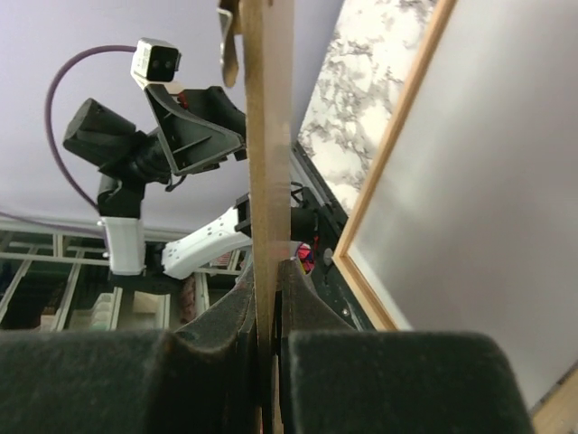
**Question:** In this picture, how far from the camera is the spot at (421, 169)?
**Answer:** 42.7 cm or so.

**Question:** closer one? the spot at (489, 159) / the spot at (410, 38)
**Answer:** It looks like the spot at (489, 159) is nearer.

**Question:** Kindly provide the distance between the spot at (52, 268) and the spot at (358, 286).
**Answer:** 271.4 cm

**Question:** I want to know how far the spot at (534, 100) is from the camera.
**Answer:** I'd say 30.5 cm.

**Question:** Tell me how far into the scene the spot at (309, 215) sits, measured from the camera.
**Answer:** Estimated at 64.7 cm.

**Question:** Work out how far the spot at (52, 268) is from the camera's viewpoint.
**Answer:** Roughly 251.1 cm from the viewpoint.

